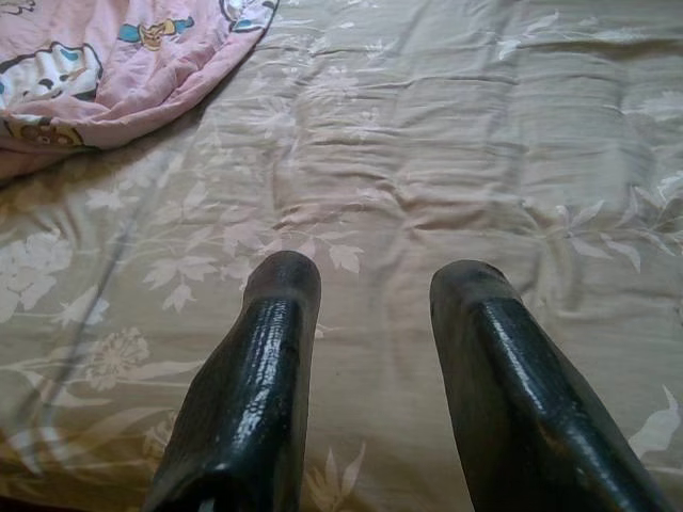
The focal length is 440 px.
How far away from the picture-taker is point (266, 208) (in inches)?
19.03

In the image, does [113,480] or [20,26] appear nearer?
[113,480]

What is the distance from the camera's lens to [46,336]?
16.30 inches

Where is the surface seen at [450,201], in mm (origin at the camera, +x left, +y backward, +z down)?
(-119, -463, -61)

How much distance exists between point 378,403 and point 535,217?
250mm

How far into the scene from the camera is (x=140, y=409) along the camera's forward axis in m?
0.37

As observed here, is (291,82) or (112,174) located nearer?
(112,174)

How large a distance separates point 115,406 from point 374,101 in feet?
1.53

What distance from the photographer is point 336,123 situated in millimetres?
558

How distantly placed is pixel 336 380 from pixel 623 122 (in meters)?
0.47

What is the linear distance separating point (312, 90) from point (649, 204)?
0.44 m

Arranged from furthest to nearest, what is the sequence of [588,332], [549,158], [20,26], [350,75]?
[20,26], [350,75], [549,158], [588,332]

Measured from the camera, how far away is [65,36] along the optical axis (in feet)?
2.26

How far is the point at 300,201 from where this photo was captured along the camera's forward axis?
0.48 meters

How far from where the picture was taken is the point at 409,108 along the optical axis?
0.56 m

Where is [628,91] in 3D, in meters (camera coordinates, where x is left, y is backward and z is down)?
(-0.372, -0.543, -0.216)

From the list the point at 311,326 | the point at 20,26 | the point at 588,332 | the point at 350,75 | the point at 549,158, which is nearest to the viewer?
the point at 311,326

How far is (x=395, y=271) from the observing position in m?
0.42

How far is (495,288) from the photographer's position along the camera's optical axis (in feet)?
0.26

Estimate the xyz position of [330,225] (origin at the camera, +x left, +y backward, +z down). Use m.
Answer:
(0.012, -0.460, -0.034)

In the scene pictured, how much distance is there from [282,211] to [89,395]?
0.26 metres

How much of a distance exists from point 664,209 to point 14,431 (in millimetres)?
649
